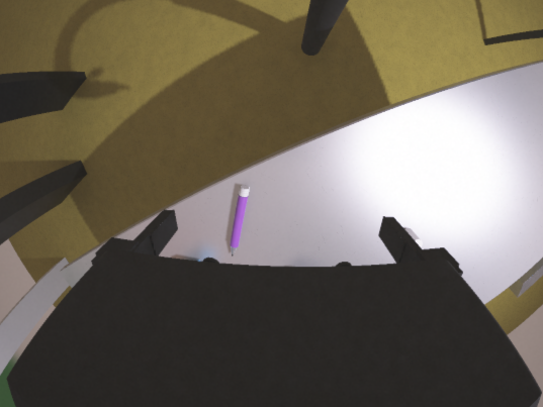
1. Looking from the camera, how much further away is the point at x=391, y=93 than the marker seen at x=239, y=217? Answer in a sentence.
The range offset of the point at x=391, y=93 beyond the marker seen at x=239, y=217 is 23.3 inches.
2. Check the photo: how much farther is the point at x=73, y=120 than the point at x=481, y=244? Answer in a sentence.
The front-to-back separation from the point at x=481, y=244 back to the point at x=73, y=120 is 28.9 inches.
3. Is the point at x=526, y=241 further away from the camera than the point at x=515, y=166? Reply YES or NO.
YES
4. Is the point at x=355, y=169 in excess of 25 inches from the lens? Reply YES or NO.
NO
